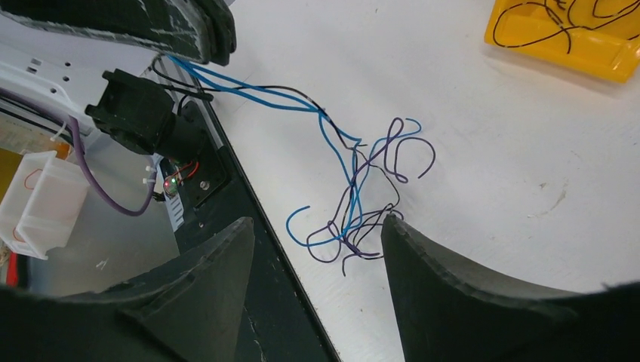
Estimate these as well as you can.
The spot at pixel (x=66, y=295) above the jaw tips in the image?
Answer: no
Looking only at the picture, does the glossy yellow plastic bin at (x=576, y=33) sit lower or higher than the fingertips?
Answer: higher
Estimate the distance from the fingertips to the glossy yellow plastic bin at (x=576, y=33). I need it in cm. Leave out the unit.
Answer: 27.4
